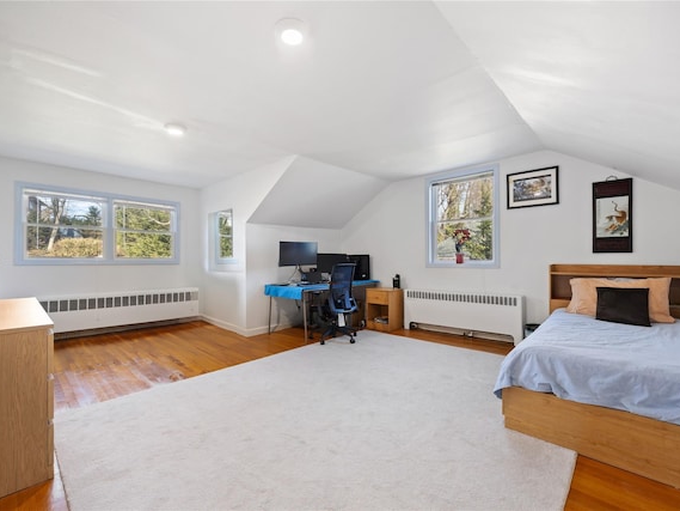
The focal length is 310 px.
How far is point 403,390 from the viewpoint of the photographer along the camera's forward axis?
9.31 ft

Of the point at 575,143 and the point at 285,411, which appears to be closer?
the point at 285,411

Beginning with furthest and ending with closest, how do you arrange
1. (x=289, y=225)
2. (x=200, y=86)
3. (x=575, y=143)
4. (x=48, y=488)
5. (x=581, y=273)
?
(x=289, y=225), (x=581, y=273), (x=575, y=143), (x=200, y=86), (x=48, y=488)

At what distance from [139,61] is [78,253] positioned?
3976 mm

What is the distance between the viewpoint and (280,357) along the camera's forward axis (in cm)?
376

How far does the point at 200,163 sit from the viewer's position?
4419mm

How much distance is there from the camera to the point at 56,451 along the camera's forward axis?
6.34ft

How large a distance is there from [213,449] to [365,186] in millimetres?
4360

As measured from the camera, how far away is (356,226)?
6132 millimetres

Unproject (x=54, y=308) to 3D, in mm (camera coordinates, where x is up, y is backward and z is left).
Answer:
(-745, -4345, 4041)

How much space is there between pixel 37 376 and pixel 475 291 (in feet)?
15.5

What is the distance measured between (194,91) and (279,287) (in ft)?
9.64

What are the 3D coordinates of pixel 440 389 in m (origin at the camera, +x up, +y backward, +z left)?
(-1.20, -2.85, -0.90)

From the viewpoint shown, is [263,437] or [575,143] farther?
[575,143]

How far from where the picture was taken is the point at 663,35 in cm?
119

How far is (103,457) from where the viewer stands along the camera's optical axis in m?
1.86

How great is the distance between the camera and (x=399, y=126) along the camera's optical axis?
316 centimetres

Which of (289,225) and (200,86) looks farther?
(289,225)

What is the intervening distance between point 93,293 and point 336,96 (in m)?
4.70

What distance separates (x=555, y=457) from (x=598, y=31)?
2218mm

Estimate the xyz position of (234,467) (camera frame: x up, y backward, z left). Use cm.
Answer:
(-122, -179, 61)

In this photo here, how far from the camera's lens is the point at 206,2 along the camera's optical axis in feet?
5.18

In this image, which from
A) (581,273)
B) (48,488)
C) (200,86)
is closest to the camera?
(48,488)
